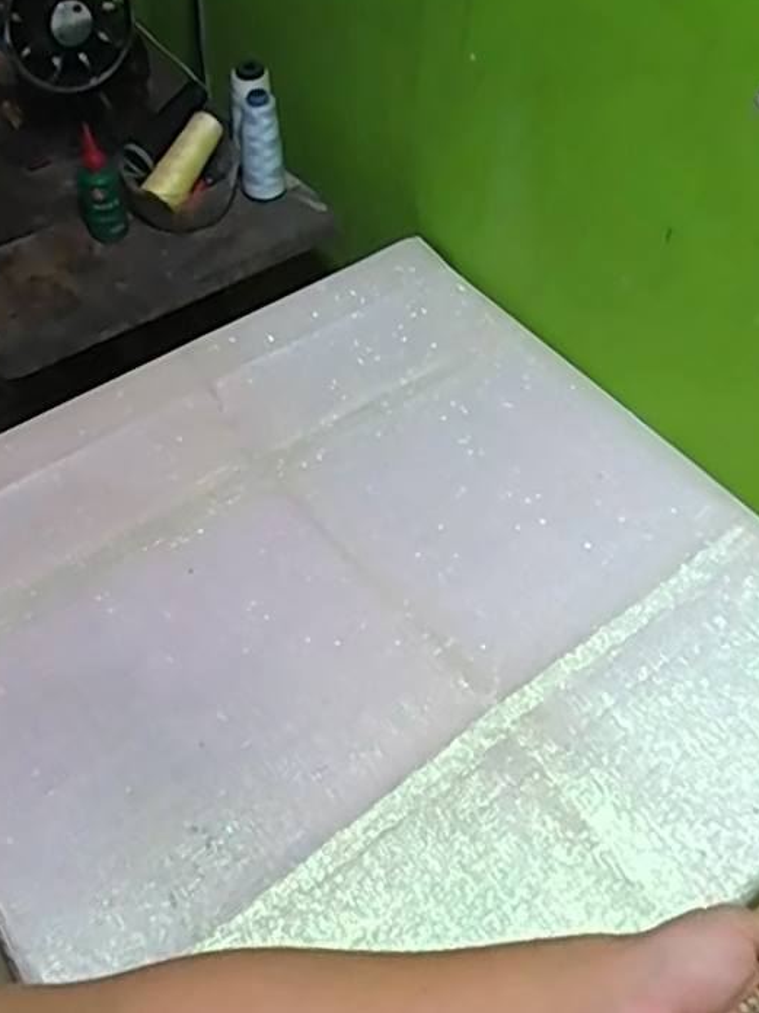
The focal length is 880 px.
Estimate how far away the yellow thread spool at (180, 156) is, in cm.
91.5
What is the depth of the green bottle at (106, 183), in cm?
88.7
